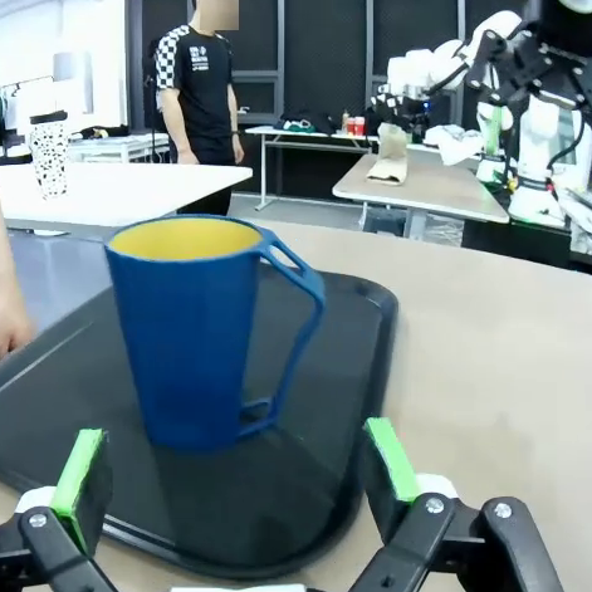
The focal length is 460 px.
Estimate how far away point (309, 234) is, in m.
0.63
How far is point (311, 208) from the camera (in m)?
4.21
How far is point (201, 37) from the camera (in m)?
1.75
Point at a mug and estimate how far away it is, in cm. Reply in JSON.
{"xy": [196, 331], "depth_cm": 20.9}
